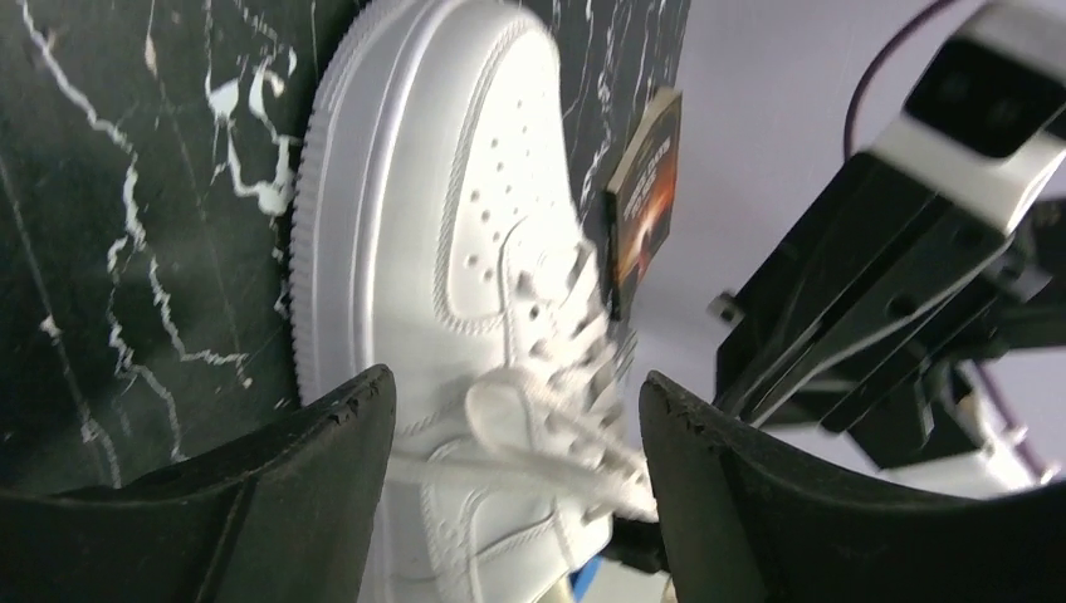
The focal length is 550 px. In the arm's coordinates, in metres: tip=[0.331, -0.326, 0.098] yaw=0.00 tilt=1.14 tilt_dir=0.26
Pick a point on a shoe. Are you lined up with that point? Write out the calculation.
Shoe: at (445, 279)
Spot straight below the gripper: (367, 322)
Offset right in the picture ≈ 0.017 m
Offset up in the picture ≈ 0.010 m
Picture right, in the arm's axes = (cos(yaw), sin(yaw)) = (cos(0.00), sin(0.00)) = (1.000, 0.000)
Picture up, in the arm's axes = (-sin(yaw), cos(yaw)) = (0.000, 1.000)
Move = offset right × picture right + offset up × picture up = 0.017 × (1.000, 0.000) + 0.010 × (0.000, 1.000) = (0.017, 0.010) m
Goal = tip + move = (0.331, -0.326) + (0.017, 0.010) = (0.348, -0.316) m
Length of the move = √(0.017² + 0.010²) = 0.01972 m
Lined up (within 0.02 m)? 0.01972 < 0.02, so yes
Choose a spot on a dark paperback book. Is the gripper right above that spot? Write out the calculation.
Dark paperback book: at (641, 187)
Spot straight below the gripper: (367, 322)
Offset right in the picture ≈ 0.403 m
Offset up in the picture ≈ -0.123 m (measured parallel to the ground, though from here the point appears above the landing spot)
Picture right, in the arm's axes = (cos(yaw), sin(yaw)) = (cos(0.00), sin(0.00)) = (1.000, 0.000)
Picture up, in the arm's axes = (-sin(yaw), cos(yaw)) = (0.000, 1.000)
Move = offset right × picture right + offset up × picture up = 0.403 × (1.000, 0.000) + (-0.123) × (0.000, 1.000) = (0.403, -0.123) m
Goal = tip + move = (0.331, -0.326) + (0.403, -0.123) = (0.734, -0.449) m
Length of the move = √(0.403² + (-0.123)²) = 0.421 m
Lined up (within 0.02 m)? 0.421 ≥ 0.02, so no
